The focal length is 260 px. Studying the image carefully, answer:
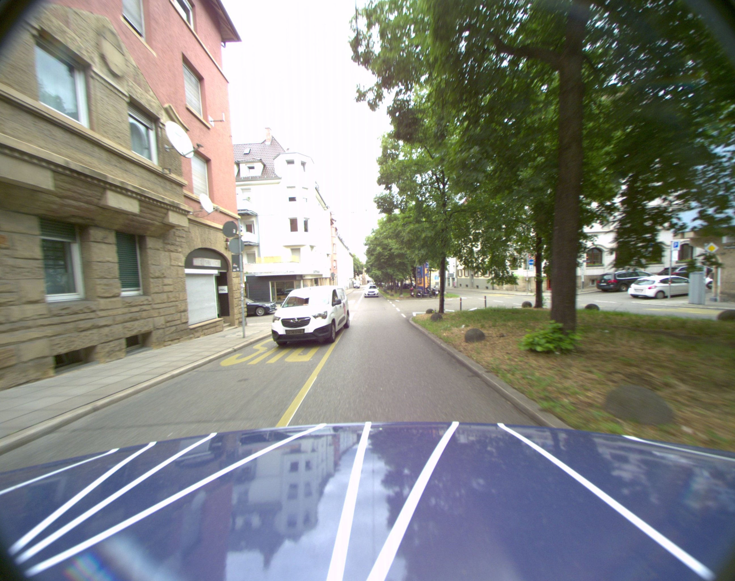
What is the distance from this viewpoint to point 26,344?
477 centimetres

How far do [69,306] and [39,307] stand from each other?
857 mm

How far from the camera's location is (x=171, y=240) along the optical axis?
8.48 meters

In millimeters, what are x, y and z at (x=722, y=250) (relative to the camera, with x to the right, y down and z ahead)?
(18485, -2225, 13497)

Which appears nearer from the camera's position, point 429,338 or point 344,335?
point 429,338

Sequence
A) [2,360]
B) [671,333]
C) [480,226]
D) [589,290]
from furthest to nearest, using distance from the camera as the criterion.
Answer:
1. [589,290]
2. [480,226]
3. [671,333]
4. [2,360]

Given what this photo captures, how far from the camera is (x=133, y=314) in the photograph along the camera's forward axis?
22.9 ft

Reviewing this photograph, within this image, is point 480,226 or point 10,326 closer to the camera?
point 10,326

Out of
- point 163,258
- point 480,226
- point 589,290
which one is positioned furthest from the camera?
point 589,290

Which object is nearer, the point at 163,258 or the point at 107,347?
the point at 107,347

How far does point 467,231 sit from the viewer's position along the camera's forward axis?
12.2 m

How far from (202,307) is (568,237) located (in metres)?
11.6

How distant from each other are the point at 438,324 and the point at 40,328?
10454 millimetres

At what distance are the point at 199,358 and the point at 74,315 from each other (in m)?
2.59

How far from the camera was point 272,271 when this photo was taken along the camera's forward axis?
84.8 ft

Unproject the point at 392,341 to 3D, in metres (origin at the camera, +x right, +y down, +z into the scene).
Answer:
(0.77, 1.55, 8.27)

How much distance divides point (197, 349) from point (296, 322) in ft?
11.6

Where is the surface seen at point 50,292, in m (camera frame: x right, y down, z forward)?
(-7.04, -0.03, 5.71)

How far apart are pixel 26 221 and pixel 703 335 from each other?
13775 millimetres

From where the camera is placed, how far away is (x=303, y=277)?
27.7 metres

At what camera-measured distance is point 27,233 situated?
191 inches

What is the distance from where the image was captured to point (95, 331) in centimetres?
595

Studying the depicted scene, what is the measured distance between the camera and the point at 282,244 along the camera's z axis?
27.7 metres
